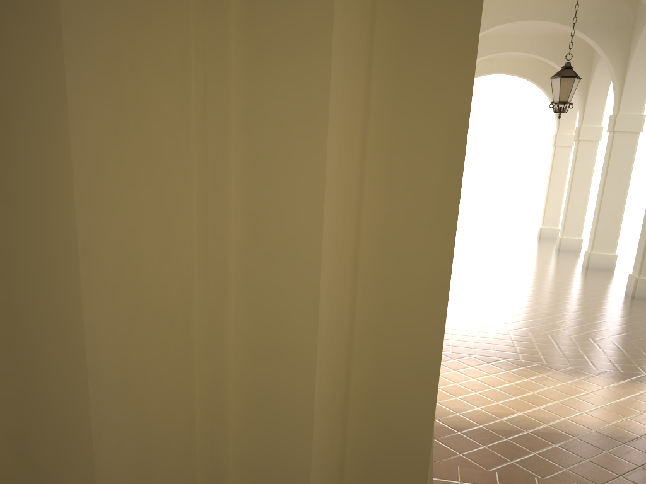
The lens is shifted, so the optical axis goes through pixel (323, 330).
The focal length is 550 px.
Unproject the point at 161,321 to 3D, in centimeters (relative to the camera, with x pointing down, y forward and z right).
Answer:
(-2, 147, -43)

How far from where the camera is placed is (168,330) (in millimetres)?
1514

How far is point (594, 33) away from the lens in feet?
45.2

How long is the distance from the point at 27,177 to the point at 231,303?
34.2 inches

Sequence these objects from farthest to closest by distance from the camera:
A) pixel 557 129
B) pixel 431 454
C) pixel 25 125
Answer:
pixel 557 129
pixel 431 454
pixel 25 125

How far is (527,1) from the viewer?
1387 centimetres

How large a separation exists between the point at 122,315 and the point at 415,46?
6.29 ft

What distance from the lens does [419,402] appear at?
2.90 meters

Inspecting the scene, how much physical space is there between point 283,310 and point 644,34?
1522 centimetres

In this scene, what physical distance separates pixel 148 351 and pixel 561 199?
23.4 meters

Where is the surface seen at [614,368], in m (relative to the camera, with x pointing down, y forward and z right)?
(0.50, 7.08, 3.74)

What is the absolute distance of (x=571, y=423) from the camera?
5.42 metres

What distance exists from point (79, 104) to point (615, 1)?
16460 mm

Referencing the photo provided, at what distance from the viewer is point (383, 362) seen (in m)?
2.88

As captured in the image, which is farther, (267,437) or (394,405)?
(394,405)

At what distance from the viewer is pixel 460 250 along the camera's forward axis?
17.5 meters

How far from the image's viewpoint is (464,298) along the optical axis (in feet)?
35.1

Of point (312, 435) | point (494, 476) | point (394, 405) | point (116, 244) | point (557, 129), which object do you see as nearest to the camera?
point (116, 244)

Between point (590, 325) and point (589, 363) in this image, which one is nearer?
point (589, 363)

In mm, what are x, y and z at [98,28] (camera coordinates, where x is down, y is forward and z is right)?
(-592, 1084, -440)

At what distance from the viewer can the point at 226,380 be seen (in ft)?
6.23

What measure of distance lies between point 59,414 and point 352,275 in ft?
5.12
